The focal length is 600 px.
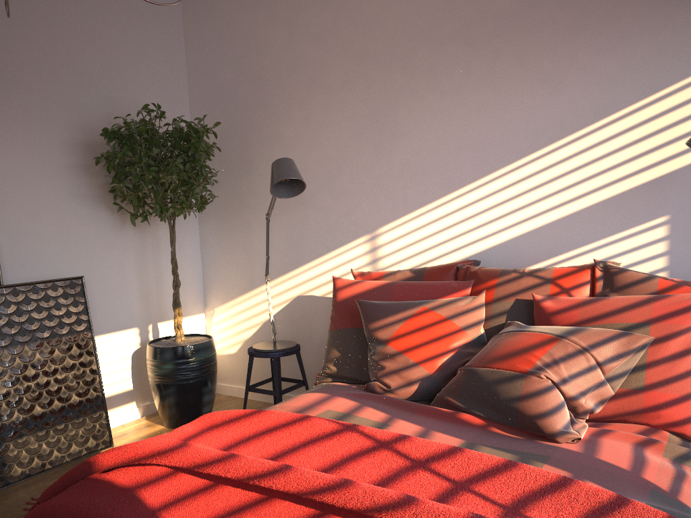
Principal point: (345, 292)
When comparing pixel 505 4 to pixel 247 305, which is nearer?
pixel 505 4

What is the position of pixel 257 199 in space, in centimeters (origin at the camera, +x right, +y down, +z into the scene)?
(-60, -63, 408)

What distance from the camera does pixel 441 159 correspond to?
3.30 meters

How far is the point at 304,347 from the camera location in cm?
402

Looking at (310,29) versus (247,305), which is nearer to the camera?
(310,29)

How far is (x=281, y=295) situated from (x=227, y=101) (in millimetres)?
1384

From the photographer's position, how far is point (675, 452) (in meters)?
1.93

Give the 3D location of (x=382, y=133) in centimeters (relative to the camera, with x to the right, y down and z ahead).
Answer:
(22, -92, 348)

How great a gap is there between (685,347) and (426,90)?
191cm

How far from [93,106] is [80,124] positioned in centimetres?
16

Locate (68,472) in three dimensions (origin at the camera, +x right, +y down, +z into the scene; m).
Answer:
(-0.95, 0.62, 2.04)

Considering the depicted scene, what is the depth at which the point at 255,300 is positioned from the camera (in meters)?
4.21

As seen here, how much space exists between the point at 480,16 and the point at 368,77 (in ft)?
2.35

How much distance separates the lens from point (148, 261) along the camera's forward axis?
407 cm

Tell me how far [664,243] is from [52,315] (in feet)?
10.4

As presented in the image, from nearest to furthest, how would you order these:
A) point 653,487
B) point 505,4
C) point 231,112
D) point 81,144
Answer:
point 653,487
point 505,4
point 81,144
point 231,112

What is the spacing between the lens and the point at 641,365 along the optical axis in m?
2.16

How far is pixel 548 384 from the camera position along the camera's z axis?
2048 millimetres

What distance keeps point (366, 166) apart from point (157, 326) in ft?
6.01

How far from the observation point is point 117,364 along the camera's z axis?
153 inches

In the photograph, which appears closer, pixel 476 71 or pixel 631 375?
pixel 631 375

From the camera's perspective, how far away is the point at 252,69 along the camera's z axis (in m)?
3.95

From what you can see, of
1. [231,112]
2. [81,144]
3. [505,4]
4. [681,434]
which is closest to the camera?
[681,434]
